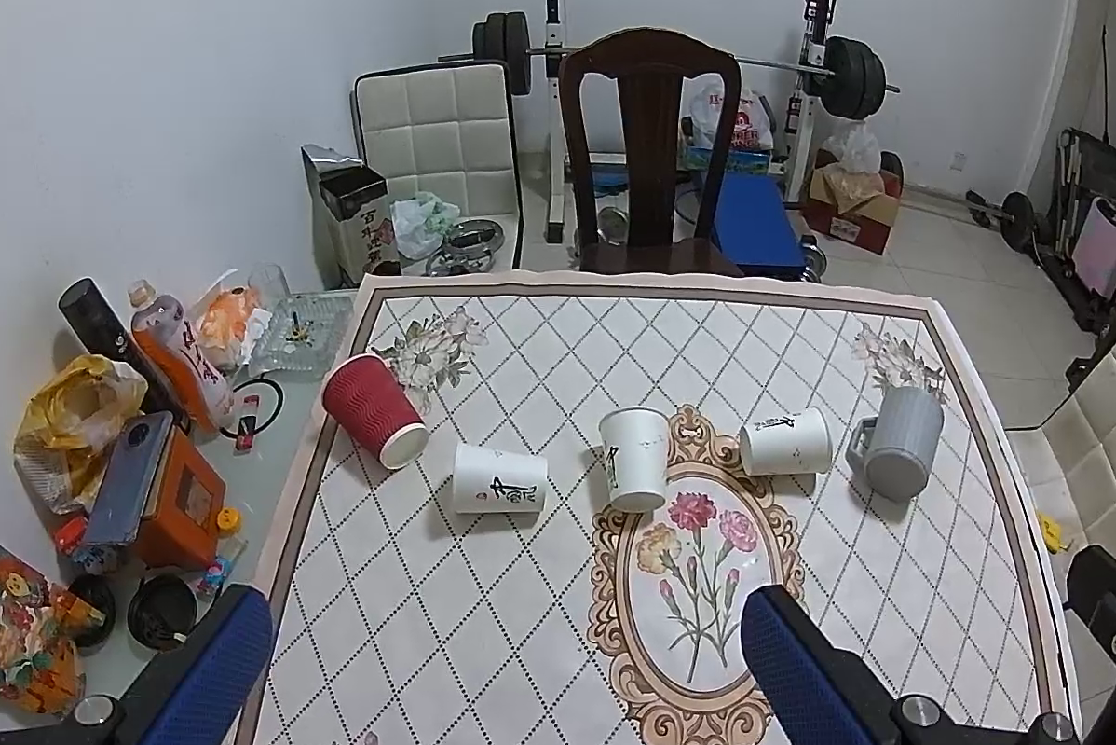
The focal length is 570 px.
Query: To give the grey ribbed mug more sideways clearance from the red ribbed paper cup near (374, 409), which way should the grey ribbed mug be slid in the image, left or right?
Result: Right.
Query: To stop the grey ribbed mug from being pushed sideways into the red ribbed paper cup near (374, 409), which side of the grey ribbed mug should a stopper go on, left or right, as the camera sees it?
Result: Left.
